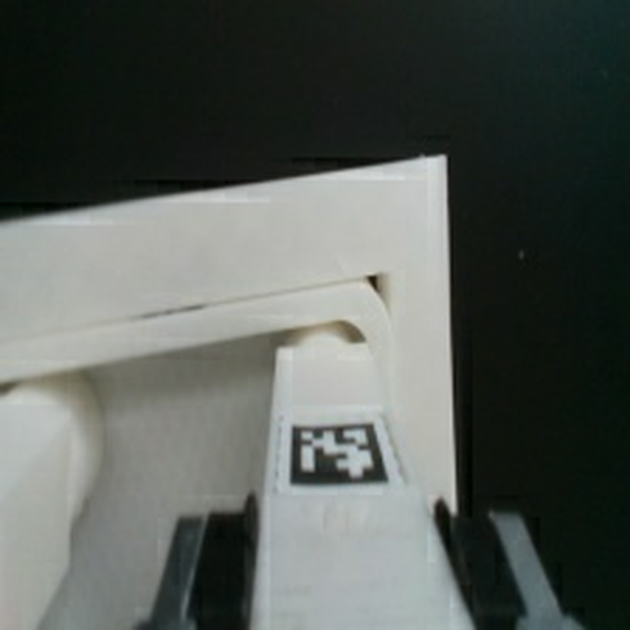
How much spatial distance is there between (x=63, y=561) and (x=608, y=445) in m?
0.213

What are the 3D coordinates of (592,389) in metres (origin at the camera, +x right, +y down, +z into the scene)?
(0.114, 0.019, 0.187)

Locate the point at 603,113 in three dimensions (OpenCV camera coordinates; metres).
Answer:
(0.113, -0.044, 0.177)

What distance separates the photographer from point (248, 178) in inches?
6.78

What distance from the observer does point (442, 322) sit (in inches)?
5.98

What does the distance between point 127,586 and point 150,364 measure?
0.177ft

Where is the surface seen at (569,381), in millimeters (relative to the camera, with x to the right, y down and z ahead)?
(104, 17, 186)

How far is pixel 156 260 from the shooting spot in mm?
146

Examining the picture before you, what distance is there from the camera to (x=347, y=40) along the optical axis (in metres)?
0.170

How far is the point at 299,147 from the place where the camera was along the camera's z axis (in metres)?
0.172

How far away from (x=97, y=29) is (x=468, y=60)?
140 millimetres

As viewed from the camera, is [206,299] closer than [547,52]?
Yes

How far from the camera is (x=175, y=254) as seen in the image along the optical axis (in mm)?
146

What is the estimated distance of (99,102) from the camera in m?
0.167

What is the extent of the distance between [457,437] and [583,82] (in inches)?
3.68

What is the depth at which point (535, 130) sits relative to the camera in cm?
17.6

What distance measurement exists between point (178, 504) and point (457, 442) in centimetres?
11.6

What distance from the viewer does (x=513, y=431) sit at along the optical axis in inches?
7.37

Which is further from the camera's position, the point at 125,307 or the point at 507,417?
the point at 507,417

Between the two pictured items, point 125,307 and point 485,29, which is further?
point 485,29

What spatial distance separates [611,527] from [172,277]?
7.53 inches
